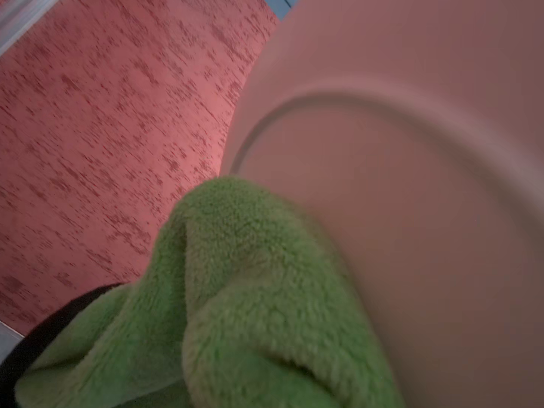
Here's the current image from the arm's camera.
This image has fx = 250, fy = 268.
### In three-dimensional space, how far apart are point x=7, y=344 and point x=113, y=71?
Approximately 58.7cm

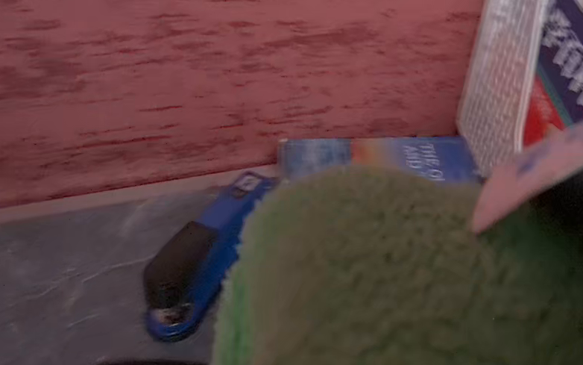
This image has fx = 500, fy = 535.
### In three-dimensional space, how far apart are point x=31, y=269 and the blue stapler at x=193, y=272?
Approximately 14.7cm

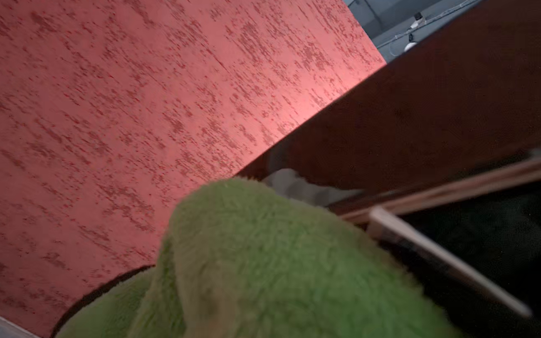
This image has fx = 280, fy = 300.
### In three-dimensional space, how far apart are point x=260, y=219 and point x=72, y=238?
Approximately 68.7cm

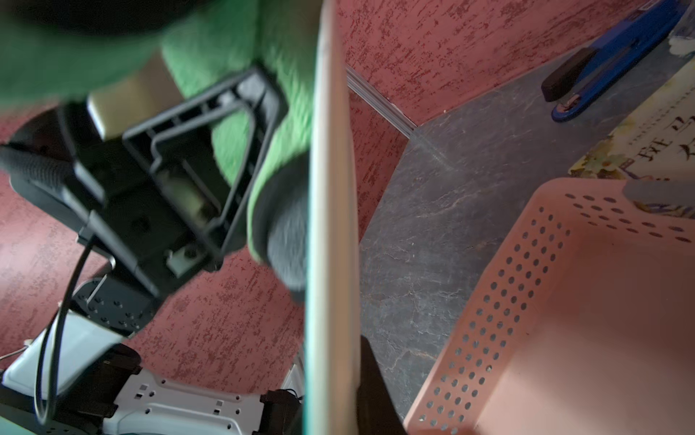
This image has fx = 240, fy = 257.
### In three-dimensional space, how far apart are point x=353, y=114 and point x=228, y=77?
Approximately 75.6cm

